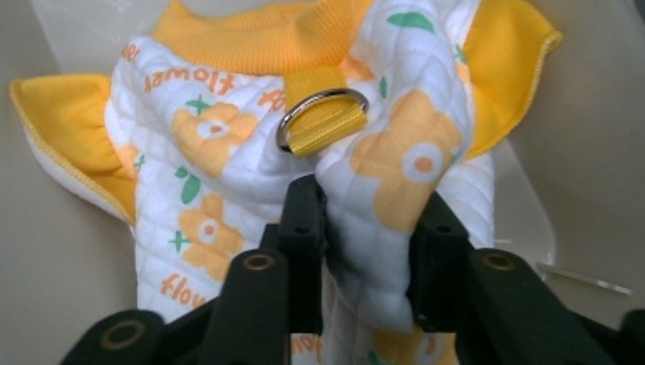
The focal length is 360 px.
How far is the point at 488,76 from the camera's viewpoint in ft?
0.427

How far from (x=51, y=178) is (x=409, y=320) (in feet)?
0.444

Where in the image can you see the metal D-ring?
[322,116]

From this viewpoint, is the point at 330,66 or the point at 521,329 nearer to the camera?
the point at 521,329

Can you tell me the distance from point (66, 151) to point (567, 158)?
18.6 centimetres

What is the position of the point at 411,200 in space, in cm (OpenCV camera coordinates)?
(1.9, 0.4, 8.0)

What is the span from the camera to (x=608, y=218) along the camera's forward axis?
125 mm

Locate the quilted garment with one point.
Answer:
(215,151)

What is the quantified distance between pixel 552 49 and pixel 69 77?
0.179m

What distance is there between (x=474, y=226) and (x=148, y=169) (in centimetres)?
11.8

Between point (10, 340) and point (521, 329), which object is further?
point (10, 340)

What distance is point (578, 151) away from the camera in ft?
0.417

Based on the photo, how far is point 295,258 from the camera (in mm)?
74

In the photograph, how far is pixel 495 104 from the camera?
0.134 m

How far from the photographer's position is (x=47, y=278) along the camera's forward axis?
0.113 m

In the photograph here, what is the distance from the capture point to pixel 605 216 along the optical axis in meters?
0.126

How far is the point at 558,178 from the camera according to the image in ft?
0.466

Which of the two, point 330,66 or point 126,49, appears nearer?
point 330,66

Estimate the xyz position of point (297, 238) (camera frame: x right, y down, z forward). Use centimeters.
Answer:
(-0.5, 1.1, 7.4)
